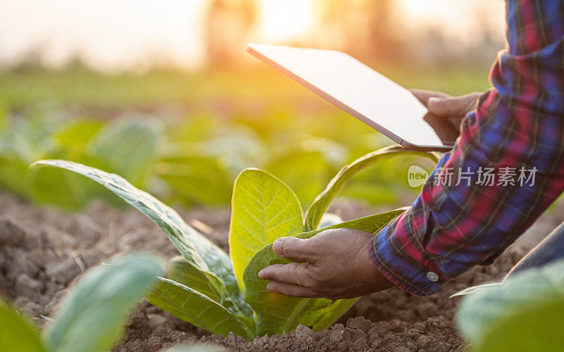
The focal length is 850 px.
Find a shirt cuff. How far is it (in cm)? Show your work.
Pixel: (405, 260)
Edge pixels: (381, 229), (432, 293)
Apparent span = √((432 − 381)² + (293 − 229)²) = 82 px
True span ≈ 10.5 cm
Distance from the camera = focal length × true span / apparent span = 850 × 10.5 / 82 = 108.8 cm
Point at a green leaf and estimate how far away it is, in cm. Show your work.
Pixel: (171, 227)
Edge pixels: (44, 160), (249, 310)
Apparent span = √((249 − 44)² + (310 − 160)²) = 254 px
True span ≈ 37.1 cm
Distance from the camera = focal length × true span / apparent span = 850 × 37.1 / 254 = 124.2 cm
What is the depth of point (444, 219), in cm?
103.9
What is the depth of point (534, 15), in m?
0.961
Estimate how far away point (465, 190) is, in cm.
102.2
